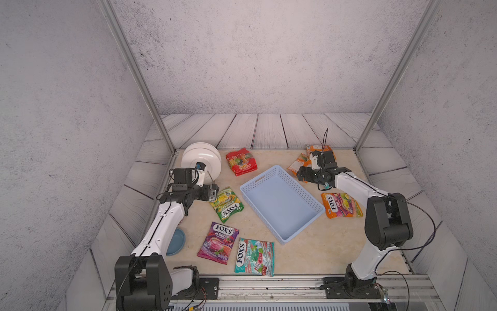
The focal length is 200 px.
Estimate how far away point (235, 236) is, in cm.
86.8
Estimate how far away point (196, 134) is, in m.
1.18
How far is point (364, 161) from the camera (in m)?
1.22
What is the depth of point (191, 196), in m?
0.65
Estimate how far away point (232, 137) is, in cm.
119.3
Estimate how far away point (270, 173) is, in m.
1.05
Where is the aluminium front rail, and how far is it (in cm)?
(285, 289), 75.5 cm
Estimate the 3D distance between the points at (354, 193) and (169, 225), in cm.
53.5
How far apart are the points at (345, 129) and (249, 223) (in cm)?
78.3
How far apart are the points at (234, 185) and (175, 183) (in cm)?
44.9
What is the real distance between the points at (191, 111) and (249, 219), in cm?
64.5
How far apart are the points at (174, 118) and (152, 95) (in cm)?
15.8
